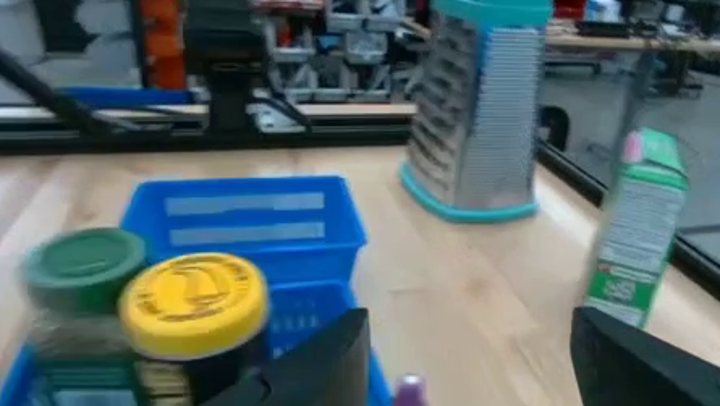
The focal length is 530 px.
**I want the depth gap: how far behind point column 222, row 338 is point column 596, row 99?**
Around 383.2 cm deeper.

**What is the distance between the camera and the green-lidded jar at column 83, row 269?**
20.9 cm, roughly.

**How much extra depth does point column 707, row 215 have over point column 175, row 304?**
That's about 211.4 cm.

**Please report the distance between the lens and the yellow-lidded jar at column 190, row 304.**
I'd estimate 18.9 cm.

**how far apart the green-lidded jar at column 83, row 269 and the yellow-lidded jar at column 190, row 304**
5.0 cm

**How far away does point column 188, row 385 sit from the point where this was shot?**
18.9 cm, roughly.

